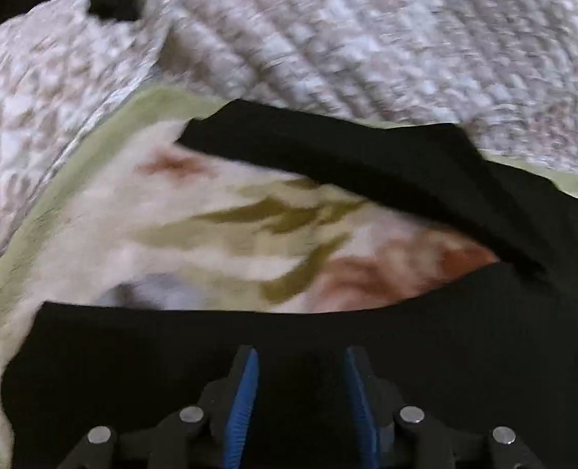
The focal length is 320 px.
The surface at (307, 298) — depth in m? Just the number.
0.185

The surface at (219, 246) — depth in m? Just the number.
0.195

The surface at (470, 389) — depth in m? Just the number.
0.128

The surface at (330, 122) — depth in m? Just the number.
0.327

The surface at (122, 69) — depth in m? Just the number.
0.313

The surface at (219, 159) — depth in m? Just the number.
0.271

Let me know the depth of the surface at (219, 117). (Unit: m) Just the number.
0.316

